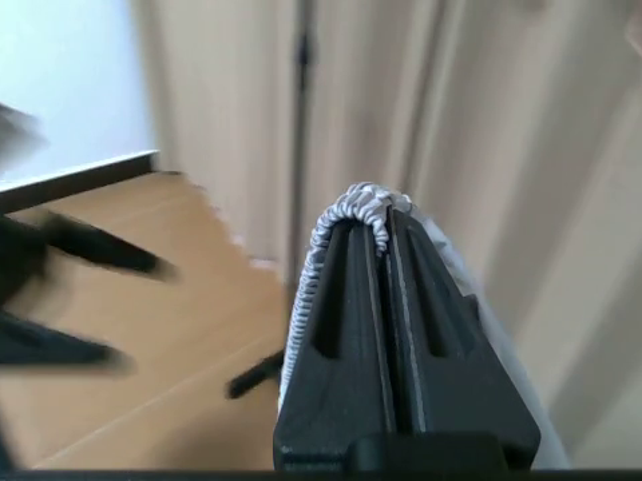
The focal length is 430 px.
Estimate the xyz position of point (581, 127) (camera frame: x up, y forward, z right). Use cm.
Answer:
(16.5, 61.3, 37.9)

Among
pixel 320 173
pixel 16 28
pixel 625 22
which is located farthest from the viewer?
pixel 16 28

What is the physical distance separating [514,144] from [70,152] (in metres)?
1.817

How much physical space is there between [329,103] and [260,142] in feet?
0.853

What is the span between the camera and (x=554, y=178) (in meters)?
0.675

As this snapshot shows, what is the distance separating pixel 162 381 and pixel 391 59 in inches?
36.86

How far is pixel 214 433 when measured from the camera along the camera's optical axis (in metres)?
1.027

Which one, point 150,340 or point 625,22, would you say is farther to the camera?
point 150,340

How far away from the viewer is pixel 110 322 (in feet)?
4.202

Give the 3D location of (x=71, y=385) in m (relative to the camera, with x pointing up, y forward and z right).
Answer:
(-0.370, 1.142, -0.634)

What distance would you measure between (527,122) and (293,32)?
1.605 ft

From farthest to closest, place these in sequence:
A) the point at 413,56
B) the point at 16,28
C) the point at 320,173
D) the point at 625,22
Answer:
the point at 16,28 → the point at 320,173 → the point at 413,56 → the point at 625,22

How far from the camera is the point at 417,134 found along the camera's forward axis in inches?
32.61

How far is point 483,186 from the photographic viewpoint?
0.761 m

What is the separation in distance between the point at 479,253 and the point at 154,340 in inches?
35.21

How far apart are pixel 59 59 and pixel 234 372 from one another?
1.380 metres

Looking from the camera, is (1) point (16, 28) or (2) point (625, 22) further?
(1) point (16, 28)

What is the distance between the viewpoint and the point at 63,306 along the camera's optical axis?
1.338 meters

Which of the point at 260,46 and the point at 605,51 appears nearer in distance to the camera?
the point at 605,51

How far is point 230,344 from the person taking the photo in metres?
1.205

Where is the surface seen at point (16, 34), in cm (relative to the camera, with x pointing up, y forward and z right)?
(72.6, 158.2, -106.5)

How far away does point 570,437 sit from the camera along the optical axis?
0.891 metres

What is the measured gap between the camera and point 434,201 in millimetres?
868
